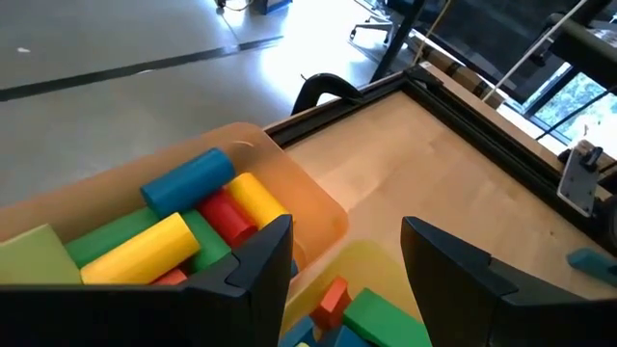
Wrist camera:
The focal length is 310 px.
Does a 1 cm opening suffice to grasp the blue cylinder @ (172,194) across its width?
No
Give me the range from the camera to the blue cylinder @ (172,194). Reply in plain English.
Roughly 21.1 cm from the viewpoint.
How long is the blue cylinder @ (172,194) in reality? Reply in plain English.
It comes to about 6.4 cm.
